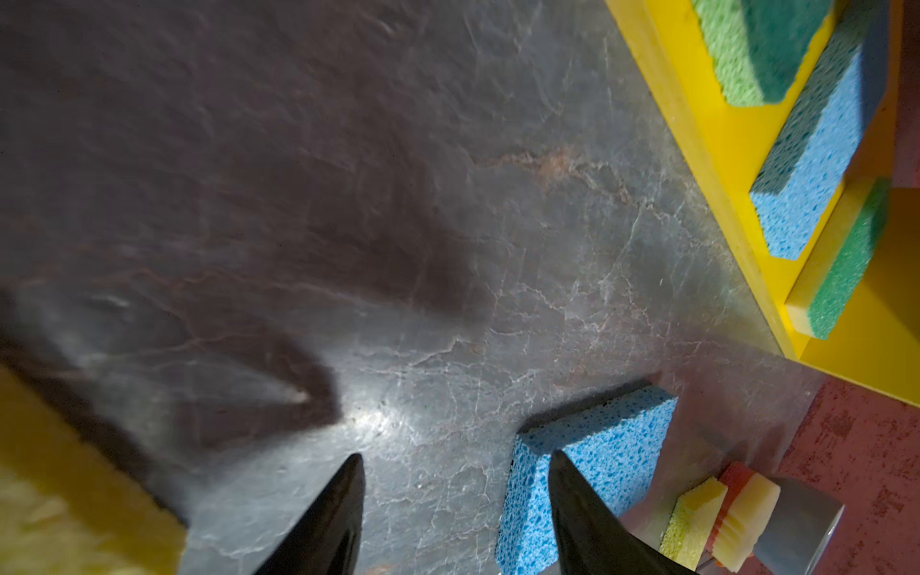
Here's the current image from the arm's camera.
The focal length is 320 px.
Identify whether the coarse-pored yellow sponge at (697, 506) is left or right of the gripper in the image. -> right
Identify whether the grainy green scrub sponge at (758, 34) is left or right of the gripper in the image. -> right
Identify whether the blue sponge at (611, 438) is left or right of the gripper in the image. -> right
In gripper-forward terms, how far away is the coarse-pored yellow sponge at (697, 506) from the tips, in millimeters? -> 120
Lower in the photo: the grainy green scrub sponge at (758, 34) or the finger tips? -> the finger tips
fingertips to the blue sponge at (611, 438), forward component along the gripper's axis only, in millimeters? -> 58
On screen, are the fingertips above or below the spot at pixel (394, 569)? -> above
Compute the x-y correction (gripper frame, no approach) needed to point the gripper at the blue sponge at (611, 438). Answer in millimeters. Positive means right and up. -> 84, -58
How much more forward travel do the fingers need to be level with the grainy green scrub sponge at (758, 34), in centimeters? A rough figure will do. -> 8
